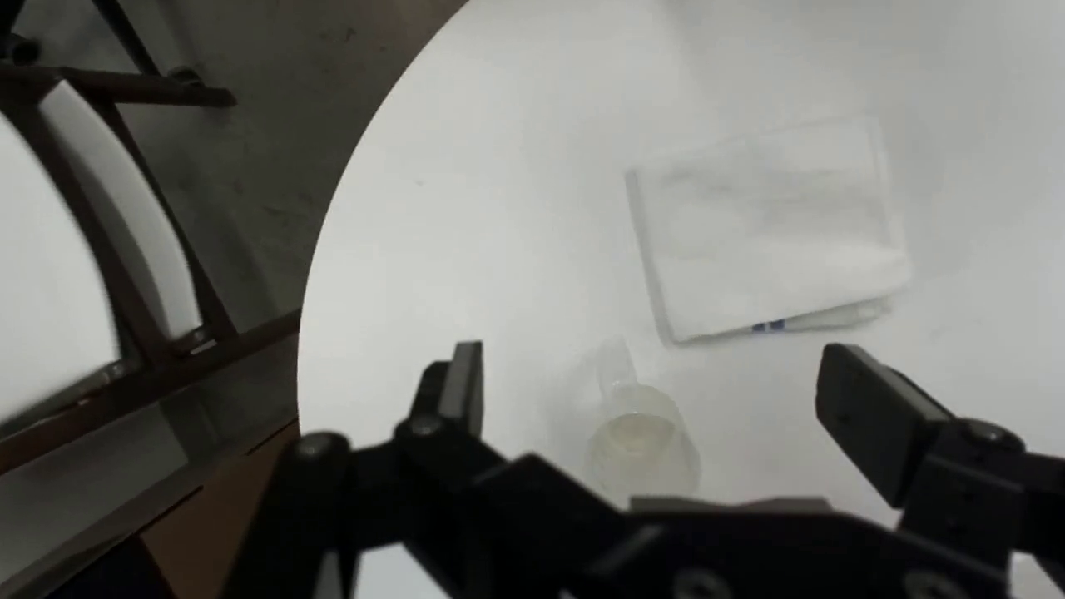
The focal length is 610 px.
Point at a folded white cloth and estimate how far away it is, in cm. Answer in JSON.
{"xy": [765, 233], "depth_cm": 46.0}
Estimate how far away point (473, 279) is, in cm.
52.7
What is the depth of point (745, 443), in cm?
50.7
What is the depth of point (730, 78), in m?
0.460
